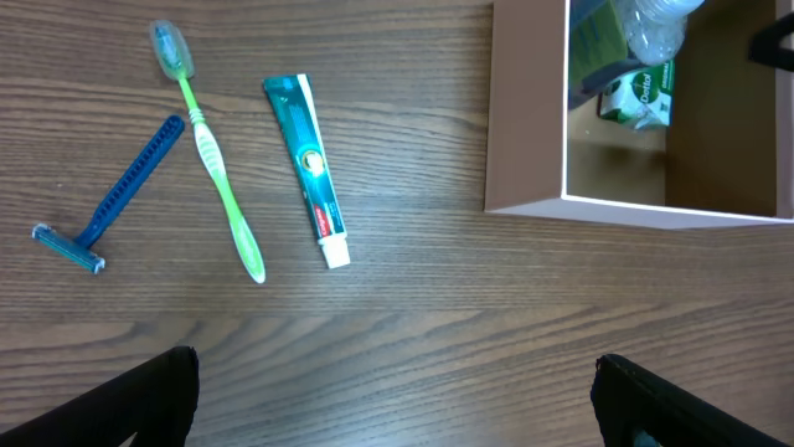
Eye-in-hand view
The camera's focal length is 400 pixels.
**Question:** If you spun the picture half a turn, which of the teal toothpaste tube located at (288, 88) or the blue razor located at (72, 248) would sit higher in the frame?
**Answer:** the blue razor

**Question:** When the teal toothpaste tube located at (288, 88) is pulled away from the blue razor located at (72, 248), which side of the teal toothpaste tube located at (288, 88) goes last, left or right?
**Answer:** left

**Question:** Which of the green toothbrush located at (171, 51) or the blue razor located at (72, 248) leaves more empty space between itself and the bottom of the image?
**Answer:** the green toothbrush

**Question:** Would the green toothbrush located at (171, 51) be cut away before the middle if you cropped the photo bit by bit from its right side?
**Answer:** no

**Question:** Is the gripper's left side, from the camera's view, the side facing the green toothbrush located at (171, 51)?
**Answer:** yes

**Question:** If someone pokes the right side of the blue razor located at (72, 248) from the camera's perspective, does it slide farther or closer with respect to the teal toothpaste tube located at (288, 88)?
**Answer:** farther

